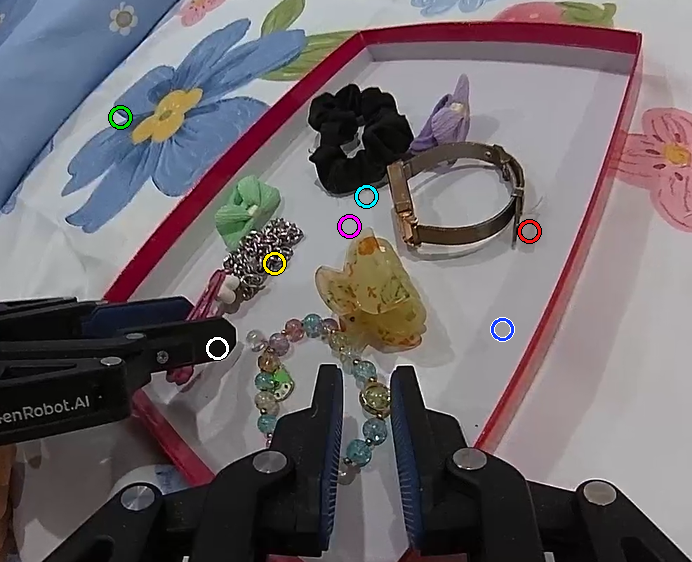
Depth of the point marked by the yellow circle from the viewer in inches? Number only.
8
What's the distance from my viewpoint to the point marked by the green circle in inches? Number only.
16
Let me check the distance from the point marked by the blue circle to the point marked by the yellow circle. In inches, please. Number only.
5
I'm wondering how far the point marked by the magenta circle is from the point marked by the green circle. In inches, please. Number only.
14
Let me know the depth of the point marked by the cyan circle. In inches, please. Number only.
9
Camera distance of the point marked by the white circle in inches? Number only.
7
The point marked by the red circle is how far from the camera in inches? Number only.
6
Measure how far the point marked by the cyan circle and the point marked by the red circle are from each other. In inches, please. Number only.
3
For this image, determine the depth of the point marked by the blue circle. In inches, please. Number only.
6
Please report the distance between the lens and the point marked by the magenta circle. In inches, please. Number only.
8
